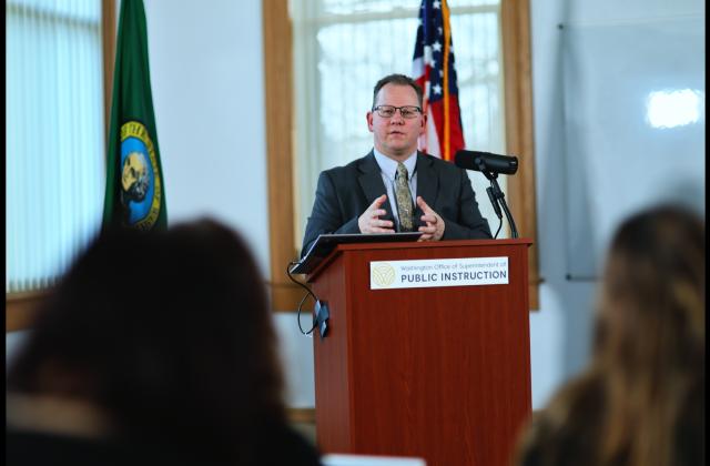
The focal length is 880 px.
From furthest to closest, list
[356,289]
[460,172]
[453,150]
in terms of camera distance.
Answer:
[453,150] > [460,172] > [356,289]

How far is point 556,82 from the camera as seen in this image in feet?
19.6

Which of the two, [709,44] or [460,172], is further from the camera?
[709,44]

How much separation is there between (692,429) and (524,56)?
503 centimetres

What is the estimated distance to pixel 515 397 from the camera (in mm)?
3213

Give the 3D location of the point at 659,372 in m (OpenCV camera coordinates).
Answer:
(0.41, 0.19, 1.19)

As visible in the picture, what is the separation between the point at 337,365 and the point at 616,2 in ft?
12.4

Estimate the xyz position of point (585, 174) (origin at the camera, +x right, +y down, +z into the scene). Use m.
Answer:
(1.54, -0.39, 5.91)

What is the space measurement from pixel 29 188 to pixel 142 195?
781mm

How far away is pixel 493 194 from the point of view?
3.46 m

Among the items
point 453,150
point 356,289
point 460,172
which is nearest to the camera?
point 356,289

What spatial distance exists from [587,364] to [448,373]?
6.28 ft

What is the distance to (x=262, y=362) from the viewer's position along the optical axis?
3.72 feet

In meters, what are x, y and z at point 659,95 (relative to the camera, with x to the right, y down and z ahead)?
(2.00, -0.90, 5.82)

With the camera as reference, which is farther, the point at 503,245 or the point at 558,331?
the point at 558,331

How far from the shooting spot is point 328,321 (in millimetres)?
3473

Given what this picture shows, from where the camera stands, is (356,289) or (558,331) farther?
(558,331)

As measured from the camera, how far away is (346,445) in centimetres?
316

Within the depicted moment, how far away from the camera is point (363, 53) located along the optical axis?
6207 mm

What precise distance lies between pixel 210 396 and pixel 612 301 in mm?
558

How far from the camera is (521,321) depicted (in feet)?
10.6

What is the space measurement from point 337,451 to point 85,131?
353 centimetres

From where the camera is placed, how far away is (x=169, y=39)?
6348 mm
